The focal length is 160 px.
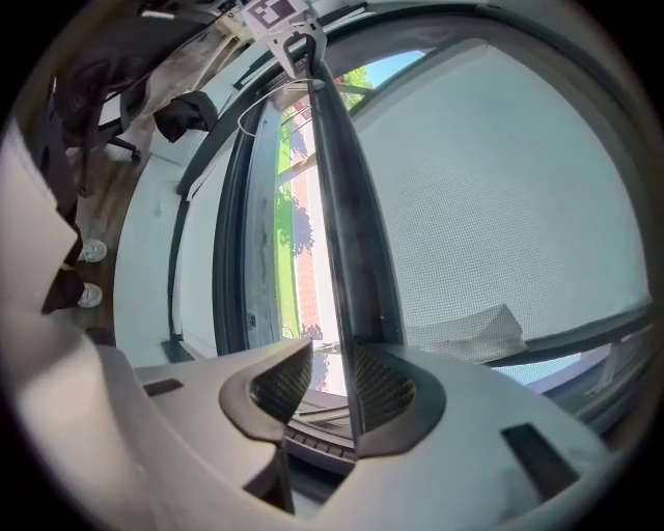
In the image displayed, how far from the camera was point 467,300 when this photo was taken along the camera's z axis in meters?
0.245

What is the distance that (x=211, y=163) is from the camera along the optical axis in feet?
1.881

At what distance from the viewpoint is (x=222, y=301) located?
0.195m

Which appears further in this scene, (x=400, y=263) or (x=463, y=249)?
(x=400, y=263)

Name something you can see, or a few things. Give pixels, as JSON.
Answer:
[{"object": "bar", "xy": [348, 240]}]

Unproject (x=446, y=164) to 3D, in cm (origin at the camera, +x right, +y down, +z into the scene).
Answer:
(25.9, -22.3, 27.3)

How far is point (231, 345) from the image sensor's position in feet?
0.548

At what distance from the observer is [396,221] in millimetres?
368

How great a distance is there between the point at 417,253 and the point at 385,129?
399mm

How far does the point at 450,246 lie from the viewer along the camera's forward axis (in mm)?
276

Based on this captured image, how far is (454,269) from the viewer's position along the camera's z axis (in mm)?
268

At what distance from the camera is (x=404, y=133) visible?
343 millimetres

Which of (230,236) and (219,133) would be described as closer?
(230,236)

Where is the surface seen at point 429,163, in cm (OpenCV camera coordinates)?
(23.2, -23.8, 30.3)

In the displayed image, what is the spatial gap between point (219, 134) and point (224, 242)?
0.669 metres

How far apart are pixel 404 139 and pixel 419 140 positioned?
0.160 feet

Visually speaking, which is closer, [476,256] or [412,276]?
[476,256]

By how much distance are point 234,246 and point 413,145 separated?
473 mm
